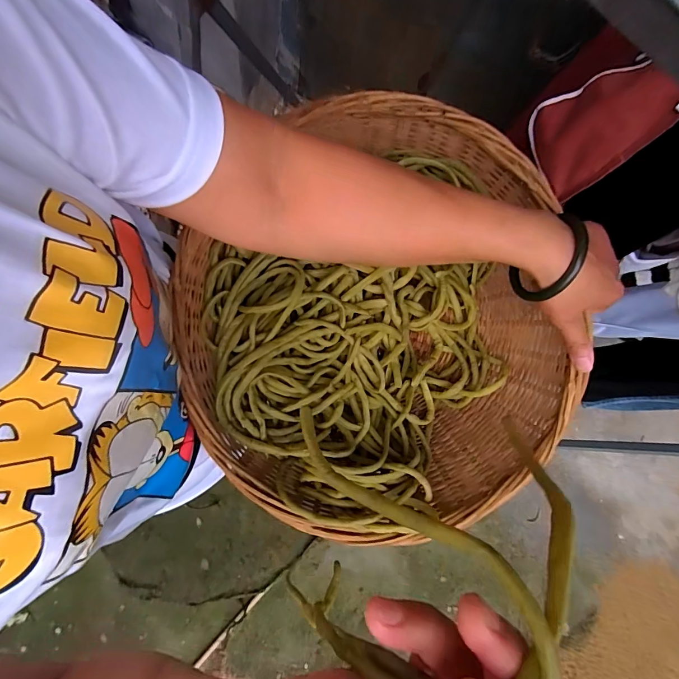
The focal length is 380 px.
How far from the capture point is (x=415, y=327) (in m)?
0.46

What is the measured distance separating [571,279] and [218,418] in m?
0.34

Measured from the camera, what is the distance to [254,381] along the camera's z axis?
0.39 metres

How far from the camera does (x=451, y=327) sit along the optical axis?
0.47m

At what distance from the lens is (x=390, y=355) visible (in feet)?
1.49

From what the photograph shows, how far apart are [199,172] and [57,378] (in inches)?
4.97

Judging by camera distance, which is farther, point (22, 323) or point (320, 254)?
point (320, 254)

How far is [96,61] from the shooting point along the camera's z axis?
16.3 centimetres

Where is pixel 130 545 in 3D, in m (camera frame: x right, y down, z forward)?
(-0.680, 0.669, 1.231)

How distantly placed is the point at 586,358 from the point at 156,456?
38.9cm

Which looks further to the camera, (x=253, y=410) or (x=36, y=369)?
(x=253, y=410)

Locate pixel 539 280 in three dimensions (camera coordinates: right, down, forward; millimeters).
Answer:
(157, -46, 297)

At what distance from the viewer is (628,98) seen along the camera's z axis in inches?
17.39

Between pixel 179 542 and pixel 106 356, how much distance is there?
4.306ft

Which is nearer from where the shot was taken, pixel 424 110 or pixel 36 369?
pixel 36 369

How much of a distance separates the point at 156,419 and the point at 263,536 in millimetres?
1196

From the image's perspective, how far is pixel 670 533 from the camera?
69.15 inches

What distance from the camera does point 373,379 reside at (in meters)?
0.45

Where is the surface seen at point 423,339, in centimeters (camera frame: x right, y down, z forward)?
(10.9, 0.0, 48.9)

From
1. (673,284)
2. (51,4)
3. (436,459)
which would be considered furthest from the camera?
(673,284)

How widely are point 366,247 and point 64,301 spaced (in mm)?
186

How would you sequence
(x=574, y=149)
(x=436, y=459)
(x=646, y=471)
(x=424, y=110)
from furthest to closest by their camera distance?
(x=646, y=471), (x=574, y=149), (x=436, y=459), (x=424, y=110)

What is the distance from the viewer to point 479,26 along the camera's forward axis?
3.771ft
